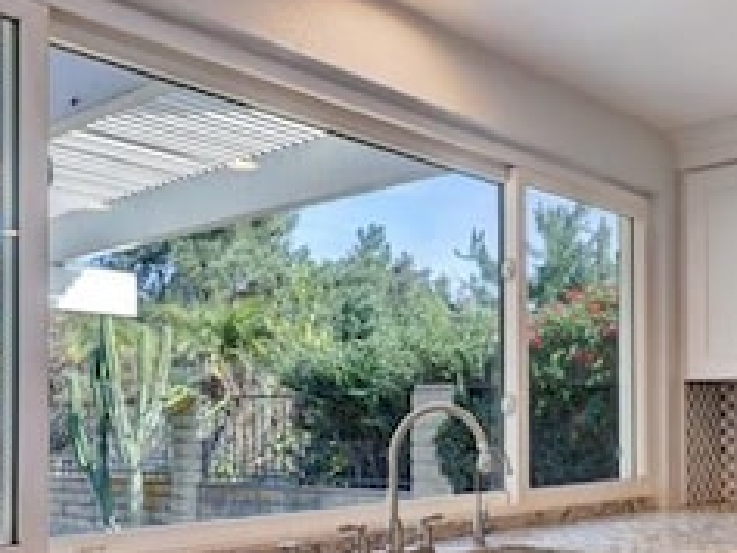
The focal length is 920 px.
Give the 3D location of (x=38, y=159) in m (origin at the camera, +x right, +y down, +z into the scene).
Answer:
(-0.58, -0.19, 1.75)

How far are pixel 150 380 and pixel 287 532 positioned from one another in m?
0.46

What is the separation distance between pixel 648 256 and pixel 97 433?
2.12m

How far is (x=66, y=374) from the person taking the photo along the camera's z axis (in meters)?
1.79

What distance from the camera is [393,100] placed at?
237 centimetres

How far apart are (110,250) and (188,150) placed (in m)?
0.30

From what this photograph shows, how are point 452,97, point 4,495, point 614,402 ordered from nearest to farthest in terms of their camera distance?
point 4,495, point 452,97, point 614,402

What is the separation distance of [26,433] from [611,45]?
1.79 m

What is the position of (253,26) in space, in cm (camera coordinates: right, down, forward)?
(-23, -49, 202)

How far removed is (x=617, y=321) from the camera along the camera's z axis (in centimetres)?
321

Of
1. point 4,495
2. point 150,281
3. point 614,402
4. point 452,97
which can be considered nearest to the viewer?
point 4,495

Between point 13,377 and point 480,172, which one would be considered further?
point 480,172

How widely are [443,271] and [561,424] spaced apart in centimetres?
67

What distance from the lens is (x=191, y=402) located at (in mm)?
1984

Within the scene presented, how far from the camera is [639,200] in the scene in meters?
3.24

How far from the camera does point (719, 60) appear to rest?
2.66 meters

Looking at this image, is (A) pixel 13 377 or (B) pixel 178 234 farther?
(B) pixel 178 234

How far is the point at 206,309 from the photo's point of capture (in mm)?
2050

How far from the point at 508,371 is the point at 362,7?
3.59 feet

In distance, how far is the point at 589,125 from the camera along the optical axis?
295 centimetres

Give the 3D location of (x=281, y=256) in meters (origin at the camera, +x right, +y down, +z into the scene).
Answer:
(-0.20, -0.03, 2.21)

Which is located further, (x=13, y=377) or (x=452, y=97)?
(x=452, y=97)

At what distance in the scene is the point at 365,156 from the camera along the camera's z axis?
244cm
